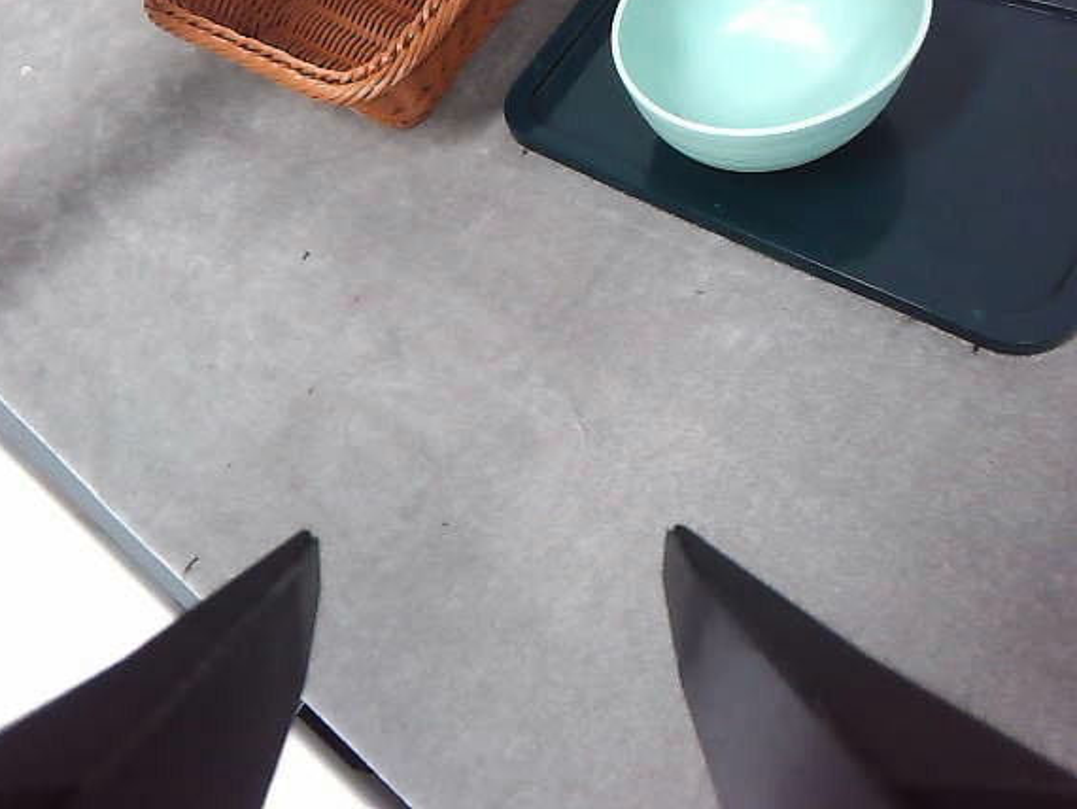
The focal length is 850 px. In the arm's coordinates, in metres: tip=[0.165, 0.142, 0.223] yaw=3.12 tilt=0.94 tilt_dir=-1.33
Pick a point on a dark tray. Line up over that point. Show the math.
Dark tray: pixel (940, 214)
Spot straight below the gripper: (687, 727)
Gap right in the picture ≈ 0.120 m
Gap up in the picture ≈ 0.183 m
Picture right, in the arm's axes = (cos(yaw), sin(yaw)) = (cos(3.12), sin(3.12)) = (-1.000, 0.022)
Picture up, in the arm's axes = (-sin(yaw), cos(yaw)) = (-0.022, -1.000)
Move = gap right * picture right + gap up * picture up = 0.120 * (-1.000, 0.022) + 0.183 * (-0.022, -1.000) = (-0.124, -0.180) m
Target = tip + move = (0.165, 0.142) + (-0.124, -0.180) = (0.041, -0.038) m
Distance to move = sqrt((-0.124)^2 + (-0.180)^2) = 0.219 m
Lined up already (within 0.02 m)? 0.219 >= 0.02, so no
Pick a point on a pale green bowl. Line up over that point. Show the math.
Pale green bowl: pixel (771, 25)
Spot straight below the gripper: (687, 727)
Gap right in the picture ≈ 0.075 m
Gap up in the picture ≈ 0.291 m
Picture right, in the arm's axes = (cos(yaw), sin(yaw)) = (cos(3.12), sin(3.12)) = (-1.000, 0.022)
Picture up, in the arm's axes = (-sin(yaw), cos(yaw)) = (-0.022, -1.000)
Move = gap right * picture right + gap up * picture up = 0.075 * (-1.000, 0.022) + 0.291 * (-0.022, -1.000) = (-0.081, -0.289) m
Target = tip + move = (0.165, 0.142) + (-0.081, -0.289) = (0.084, -0.147) m
Distance to move = sqrt((-0.081)^2 + (-0.289)^2) = 0.300 m
Lined up already (within 0.02 m)? 0.300 >= 0.02, so no
